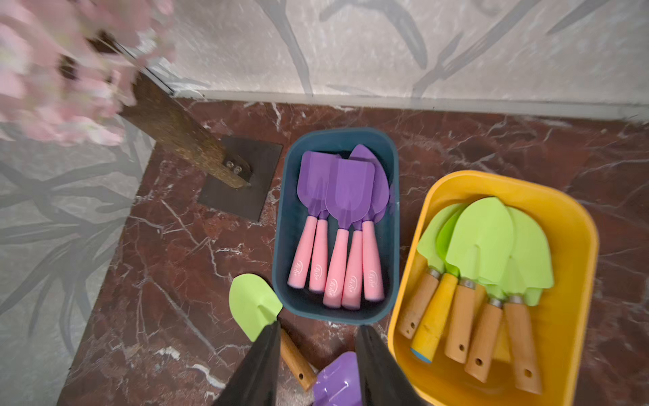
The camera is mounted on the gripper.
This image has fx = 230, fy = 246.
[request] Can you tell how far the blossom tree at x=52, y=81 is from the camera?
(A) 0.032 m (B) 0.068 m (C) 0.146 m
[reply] C
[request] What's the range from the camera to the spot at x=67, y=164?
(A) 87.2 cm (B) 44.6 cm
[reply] B
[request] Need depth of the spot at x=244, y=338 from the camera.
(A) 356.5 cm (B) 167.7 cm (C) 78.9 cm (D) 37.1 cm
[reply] D
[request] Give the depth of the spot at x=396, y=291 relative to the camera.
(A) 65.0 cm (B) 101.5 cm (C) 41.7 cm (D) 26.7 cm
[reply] D
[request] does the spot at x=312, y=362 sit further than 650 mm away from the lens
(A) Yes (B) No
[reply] B
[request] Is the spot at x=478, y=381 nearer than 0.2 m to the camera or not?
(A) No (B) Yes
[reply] A
